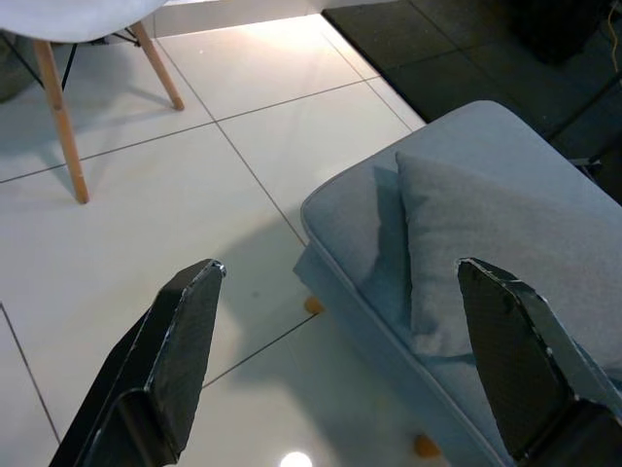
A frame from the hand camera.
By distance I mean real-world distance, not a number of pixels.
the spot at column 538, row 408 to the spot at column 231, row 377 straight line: 76.1 centimetres
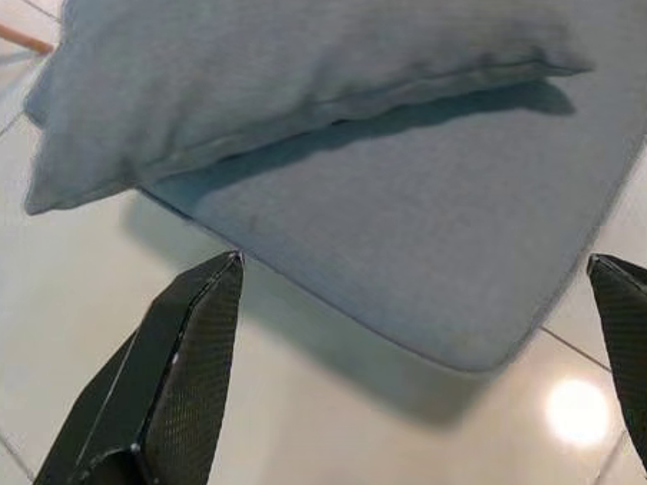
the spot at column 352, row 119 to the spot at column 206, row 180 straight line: 13.8 centimetres
